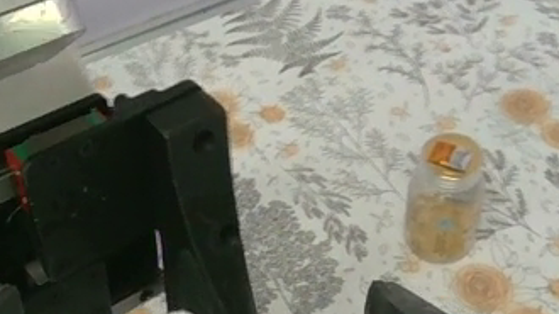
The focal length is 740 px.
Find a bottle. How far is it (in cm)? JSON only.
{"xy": [446, 187], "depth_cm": 47.0}
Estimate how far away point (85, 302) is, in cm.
24.3
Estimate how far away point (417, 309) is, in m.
0.124
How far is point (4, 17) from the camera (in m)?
0.156
